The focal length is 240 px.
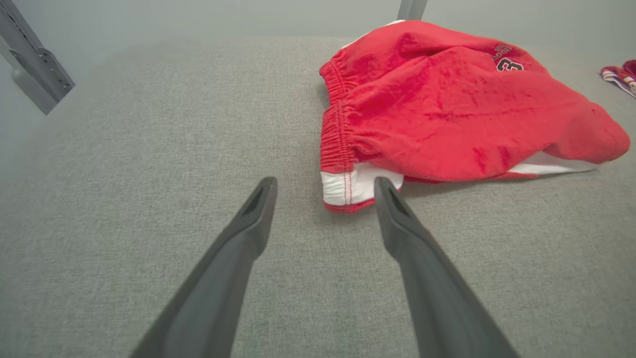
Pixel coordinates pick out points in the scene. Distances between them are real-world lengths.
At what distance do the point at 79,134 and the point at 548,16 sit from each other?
3.702ft

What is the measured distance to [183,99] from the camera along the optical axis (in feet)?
0.88

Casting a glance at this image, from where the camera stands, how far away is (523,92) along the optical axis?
220mm

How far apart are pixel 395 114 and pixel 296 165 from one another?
0.10m

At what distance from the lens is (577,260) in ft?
0.59

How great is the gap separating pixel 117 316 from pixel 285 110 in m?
0.21

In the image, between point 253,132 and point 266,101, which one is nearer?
point 253,132

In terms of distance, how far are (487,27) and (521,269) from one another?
812mm

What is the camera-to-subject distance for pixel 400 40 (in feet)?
0.76

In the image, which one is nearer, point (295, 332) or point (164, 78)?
point (295, 332)

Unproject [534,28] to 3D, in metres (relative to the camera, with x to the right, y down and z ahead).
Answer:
(0.674, -0.441, 0.714)

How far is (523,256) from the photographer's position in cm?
18.1

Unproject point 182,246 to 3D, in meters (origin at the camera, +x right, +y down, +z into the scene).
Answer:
(-0.096, 0.054, 0.169)

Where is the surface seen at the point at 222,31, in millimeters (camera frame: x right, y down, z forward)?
(-256, -374, 639)

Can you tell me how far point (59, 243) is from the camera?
16.6 cm

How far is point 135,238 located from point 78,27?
0.77m

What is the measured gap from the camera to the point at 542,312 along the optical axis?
0.16 m

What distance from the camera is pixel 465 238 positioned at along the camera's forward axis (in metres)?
0.18

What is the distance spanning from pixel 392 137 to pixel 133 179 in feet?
0.69

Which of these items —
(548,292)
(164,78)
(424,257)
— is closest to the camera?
(424,257)

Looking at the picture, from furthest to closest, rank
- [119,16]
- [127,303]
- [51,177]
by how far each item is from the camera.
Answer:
1. [119,16]
2. [51,177]
3. [127,303]

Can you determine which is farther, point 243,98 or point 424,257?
point 243,98

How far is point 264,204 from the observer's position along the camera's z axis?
0.289 feet
